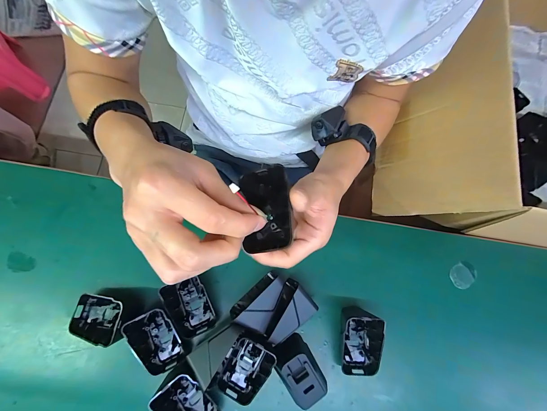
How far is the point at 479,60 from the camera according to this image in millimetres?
348

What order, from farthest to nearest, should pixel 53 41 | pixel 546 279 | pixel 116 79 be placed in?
pixel 53 41
pixel 546 279
pixel 116 79

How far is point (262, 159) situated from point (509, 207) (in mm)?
334

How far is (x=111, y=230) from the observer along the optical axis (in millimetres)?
319

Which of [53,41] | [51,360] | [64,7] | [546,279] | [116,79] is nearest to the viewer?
[64,7]

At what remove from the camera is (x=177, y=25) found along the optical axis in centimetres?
24.7

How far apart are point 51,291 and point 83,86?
0.814 feet

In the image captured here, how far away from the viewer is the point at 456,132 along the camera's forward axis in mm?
346

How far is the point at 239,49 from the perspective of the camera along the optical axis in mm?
273

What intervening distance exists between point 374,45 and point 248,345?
1.167 feet

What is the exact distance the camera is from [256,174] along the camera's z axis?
0.216 m

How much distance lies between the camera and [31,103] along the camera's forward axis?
107.6 cm

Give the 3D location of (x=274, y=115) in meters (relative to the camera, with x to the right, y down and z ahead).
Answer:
(0.002, -0.131, 0.364)

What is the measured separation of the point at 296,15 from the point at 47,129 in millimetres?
1290

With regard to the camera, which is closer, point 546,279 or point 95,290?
point 95,290

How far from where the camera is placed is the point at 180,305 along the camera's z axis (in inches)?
11.52

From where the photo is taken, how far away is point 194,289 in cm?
29.5

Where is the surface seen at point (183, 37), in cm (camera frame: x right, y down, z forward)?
(-9.2, -17.4, 25.8)

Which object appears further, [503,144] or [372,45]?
[503,144]

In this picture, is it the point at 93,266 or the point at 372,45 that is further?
the point at 93,266

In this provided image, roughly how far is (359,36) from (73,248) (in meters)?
0.407

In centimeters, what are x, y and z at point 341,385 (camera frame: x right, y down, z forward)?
(7.9, 20.9, 29.1)

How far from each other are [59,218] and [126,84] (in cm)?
19.7
